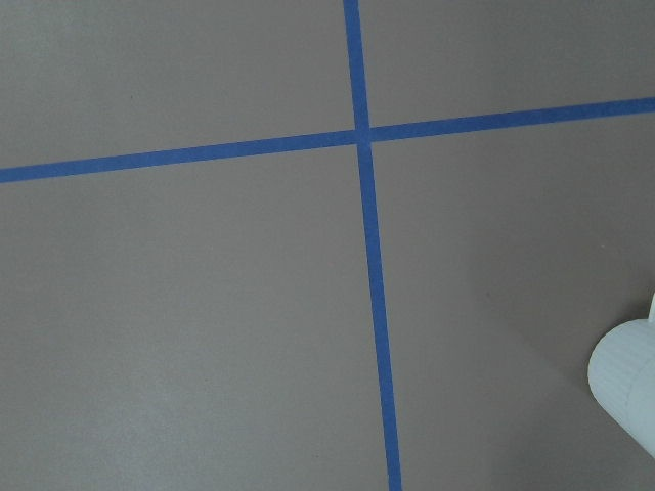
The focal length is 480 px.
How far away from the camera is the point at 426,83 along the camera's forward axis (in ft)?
1.05

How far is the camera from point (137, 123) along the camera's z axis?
1.081ft

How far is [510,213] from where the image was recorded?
328mm

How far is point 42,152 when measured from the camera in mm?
335

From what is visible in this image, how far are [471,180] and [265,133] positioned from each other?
0.475 feet

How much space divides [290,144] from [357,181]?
0.174ft

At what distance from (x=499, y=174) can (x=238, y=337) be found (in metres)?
0.22

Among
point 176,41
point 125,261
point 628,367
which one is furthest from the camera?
point 125,261

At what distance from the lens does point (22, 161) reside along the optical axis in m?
0.34

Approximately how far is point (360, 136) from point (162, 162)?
13.9 cm

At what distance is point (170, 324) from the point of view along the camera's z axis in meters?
0.35

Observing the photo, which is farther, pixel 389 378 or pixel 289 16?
pixel 389 378

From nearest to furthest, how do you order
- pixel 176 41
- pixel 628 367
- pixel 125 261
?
pixel 628 367
pixel 176 41
pixel 125 261

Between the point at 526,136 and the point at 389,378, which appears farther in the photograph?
the point at 389,378

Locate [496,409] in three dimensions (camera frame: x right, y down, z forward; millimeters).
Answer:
(123, 117, 346)

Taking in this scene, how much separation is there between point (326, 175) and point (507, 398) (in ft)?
0.68

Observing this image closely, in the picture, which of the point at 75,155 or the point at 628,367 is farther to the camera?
the point at 75,155

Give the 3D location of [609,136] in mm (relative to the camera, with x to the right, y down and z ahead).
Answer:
(189, -75, 319)

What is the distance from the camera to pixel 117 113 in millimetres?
329

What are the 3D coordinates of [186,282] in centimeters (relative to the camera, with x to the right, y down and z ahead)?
(-10.2, 2.5, 34.3)

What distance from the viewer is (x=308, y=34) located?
31.8 centimetres

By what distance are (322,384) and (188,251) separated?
0.448 feet

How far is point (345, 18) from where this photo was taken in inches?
12.44
